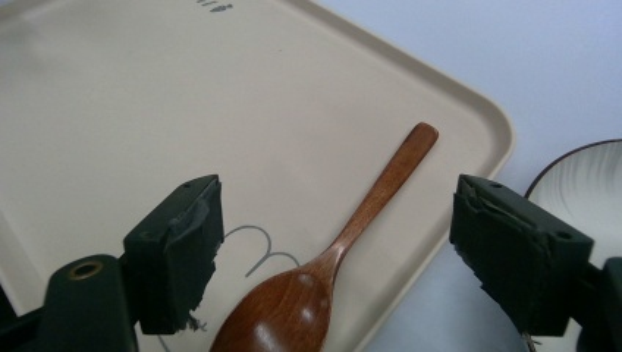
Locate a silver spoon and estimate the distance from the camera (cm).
no silver spoon in this image
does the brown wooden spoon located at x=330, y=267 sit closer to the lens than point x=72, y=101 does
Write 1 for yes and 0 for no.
1
